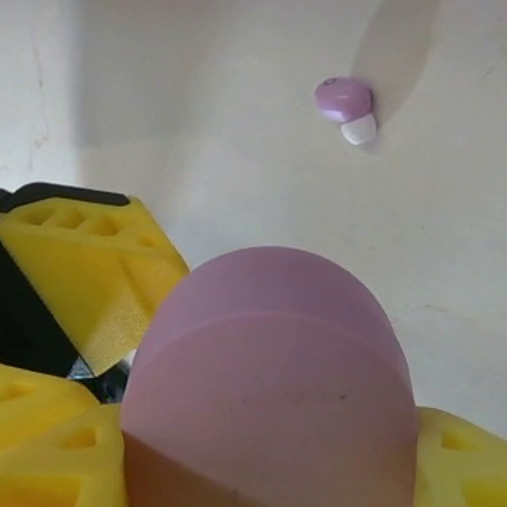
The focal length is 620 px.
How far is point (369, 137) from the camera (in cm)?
21.9
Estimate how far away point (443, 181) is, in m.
0.204
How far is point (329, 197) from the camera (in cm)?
24.8
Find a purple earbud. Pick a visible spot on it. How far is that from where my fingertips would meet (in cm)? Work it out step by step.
Where the fingertips would meet: pixel (273, 444), depth ≈ 9.4 cm
Purple earbud: pixel (342, 98), depth ≈ 21.3 cm
Ahead = object depth - fingertip depth = 21.3 - 9.4 = 11.9 cm
Right of the fingertips ≈ 2.6 cm
Down from the fingertips ≈ -7.7 cm
Straight-line distance = √(ahead² + right² + down²) = √(11.9² + 2.6² + (-7.7)²) = 14.4 cm
